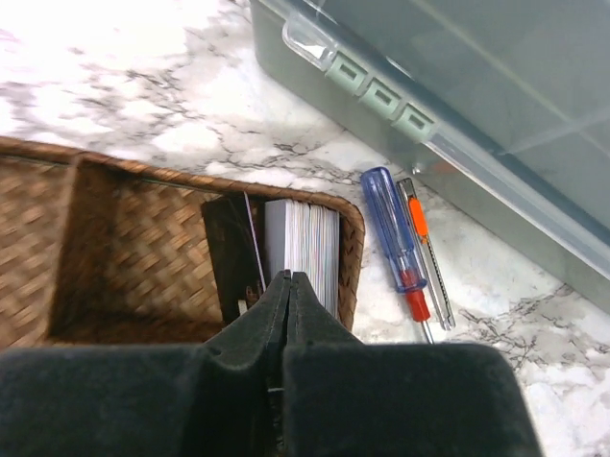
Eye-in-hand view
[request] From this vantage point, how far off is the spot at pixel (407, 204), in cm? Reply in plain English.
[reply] The spot at pixel (407, 204) appears at a camera distance of 29.2 centimeters.
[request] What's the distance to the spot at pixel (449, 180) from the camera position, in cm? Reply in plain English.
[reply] Measured from the camera, the spot at pixel (449, 180) is 27.6 centimeters away.
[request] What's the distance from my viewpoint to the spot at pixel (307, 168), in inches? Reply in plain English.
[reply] Seen from the camera, the spot at pixel (307, 168) lies at a depth of 11.2 inches.
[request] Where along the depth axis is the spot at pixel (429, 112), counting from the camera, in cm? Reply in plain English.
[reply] The spot at pixel (429, 112) sits 17.8 centimeters from the camera.
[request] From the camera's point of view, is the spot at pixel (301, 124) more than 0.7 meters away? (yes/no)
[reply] no
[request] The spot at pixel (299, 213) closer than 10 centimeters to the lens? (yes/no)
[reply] no
